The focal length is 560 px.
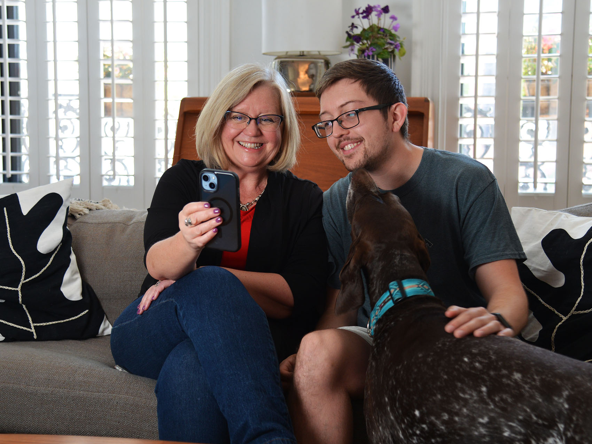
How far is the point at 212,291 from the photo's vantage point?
129 cm

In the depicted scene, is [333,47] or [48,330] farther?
[333,47]

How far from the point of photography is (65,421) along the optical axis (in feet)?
4.85

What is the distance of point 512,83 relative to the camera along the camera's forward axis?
3.59 meters

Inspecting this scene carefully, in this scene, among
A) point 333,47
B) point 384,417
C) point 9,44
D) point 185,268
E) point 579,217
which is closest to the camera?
point 384,417

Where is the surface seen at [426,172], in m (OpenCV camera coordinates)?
(0.38, -0.14, 1.62)

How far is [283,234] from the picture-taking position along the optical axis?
1731mm

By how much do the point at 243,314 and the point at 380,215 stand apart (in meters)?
0.42

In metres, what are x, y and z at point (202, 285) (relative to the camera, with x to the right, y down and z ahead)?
(-0.22, 0.15, 1.31)

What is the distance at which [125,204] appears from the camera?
4.10 metres

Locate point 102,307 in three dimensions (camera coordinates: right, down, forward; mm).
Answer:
(-700, 310, 2039)

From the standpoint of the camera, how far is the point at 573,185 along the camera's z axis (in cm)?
361

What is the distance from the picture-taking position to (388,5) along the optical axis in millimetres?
3718

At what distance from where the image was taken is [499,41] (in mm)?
3566

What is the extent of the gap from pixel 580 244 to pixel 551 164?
218 centimetres

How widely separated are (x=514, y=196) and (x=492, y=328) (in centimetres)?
283

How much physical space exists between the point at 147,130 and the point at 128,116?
178 millimetres

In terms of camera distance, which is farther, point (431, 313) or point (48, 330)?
point (48, 330)

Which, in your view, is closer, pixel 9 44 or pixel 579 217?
pixel 579 217

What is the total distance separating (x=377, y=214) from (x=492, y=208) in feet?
1.17

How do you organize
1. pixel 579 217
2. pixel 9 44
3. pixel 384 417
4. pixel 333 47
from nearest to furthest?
pixel 384 417
pixel 579 217
pixel 333 47
pixel 9 44

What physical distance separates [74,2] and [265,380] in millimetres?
3709

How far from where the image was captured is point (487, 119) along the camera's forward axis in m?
3.65
